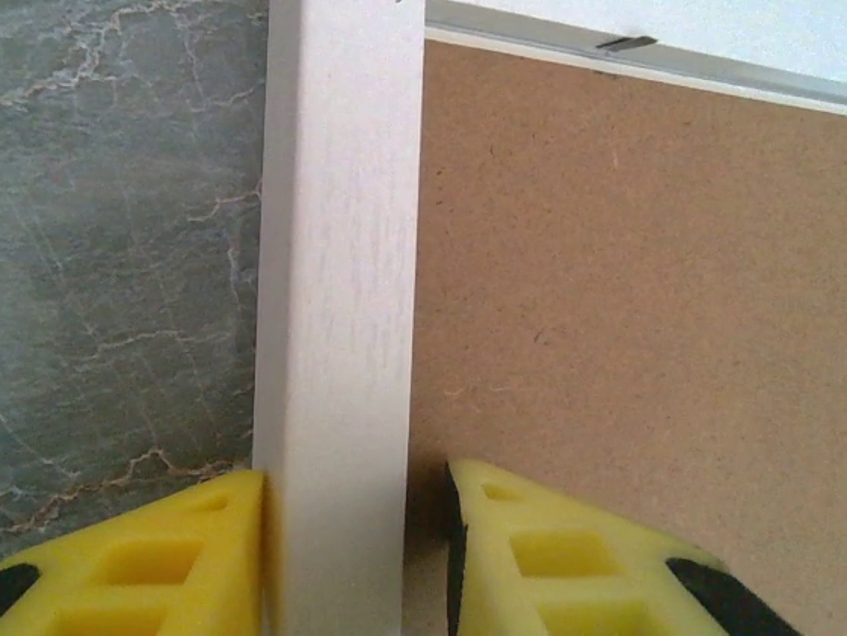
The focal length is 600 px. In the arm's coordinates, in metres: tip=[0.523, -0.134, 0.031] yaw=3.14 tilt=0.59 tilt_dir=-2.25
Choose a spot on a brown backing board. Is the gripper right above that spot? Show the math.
Brown backing board: at (630, 318)
Going straight down, the gripper lands at: (364, 494)
Error right in the picture ≈ 0.057 m
Error up in the picture ≈ 0.026 m
Picture right, in the arm's axes = (cos(yaw), sin(yaw)) = (cos(3.14), sin(3.14)) = (-1.000, 0.002)
Picture up, in the arm's axes = (-sin(yaw), cos(yaw)) = (-0.002, -1.000)
Move = error right × picture right + error up × picture up = 0.057 × (-1.000, 0.002) + 0.026 × (-0.002, -1.000) = (-0.057, -0.026) m
Target = tip + move = (0.523, -0.134) + (-0.057, -0.026) = (0.466, -0.160) m
Length of the move = √((-0.057)² + (-0.026)²) = 0.063 m
Lined up (within 0.02 m)? 0.063 ≥ 0.02, so no
